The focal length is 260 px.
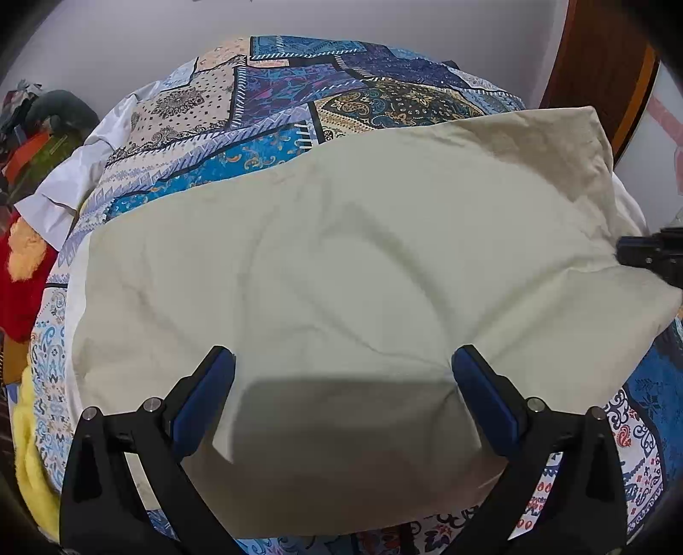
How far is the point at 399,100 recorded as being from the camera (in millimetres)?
230

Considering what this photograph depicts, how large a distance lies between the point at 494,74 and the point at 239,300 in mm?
2013

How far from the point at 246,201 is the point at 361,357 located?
0.380 ft

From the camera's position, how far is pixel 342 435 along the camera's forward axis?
0.10 m

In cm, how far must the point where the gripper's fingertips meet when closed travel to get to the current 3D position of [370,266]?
4.2

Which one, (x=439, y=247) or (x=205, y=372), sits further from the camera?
(x=439, y=247)

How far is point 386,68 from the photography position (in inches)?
12.58

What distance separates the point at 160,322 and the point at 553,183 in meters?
0.29

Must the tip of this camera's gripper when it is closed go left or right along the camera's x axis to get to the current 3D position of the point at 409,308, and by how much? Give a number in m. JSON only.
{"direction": "right", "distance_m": 0.032}

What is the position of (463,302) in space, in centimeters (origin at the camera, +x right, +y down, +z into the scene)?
(6.1, 1.3, 12.2)

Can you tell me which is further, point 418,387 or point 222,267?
point 222,267

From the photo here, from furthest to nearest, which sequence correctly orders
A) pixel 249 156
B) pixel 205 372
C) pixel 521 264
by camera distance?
1. pixel 249 156
2. pixel 521 264
3. pixel 205 372

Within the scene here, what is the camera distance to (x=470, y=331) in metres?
0.12

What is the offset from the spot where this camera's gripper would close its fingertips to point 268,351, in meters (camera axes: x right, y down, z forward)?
(-0.034, 0.001, -0.015)

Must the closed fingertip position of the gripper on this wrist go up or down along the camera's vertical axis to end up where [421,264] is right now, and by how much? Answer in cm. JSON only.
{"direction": "up", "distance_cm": 4.0}

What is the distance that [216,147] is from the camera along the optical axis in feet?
0.78

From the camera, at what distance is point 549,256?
129 millimetres

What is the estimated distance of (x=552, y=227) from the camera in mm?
138

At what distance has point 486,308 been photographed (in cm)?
12.0

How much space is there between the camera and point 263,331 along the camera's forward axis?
119 millimetres

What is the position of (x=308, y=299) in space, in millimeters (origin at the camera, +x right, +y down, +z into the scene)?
(-16, 11, 126)

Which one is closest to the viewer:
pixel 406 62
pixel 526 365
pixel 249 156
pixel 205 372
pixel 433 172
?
pixel 205 372

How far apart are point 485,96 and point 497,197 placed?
0.34 metres

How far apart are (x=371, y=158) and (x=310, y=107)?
5.30 inches

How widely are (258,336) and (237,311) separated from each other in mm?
17

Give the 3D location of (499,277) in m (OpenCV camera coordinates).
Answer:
(0.086, 0.001, 0.126)

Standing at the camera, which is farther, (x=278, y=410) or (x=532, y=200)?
(x=532, y=200)
